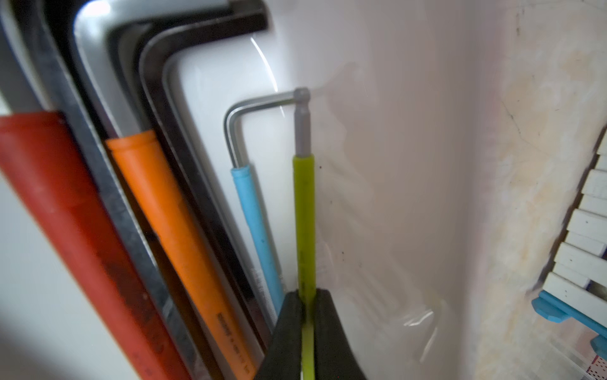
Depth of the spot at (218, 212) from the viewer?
8.1 cm.

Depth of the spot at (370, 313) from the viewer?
14.6 cm.

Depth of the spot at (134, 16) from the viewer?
5.4 cm.

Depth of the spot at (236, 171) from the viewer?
8.1 cm.

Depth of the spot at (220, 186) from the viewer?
8.4 cm.

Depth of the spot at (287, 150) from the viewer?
8.8 cm.

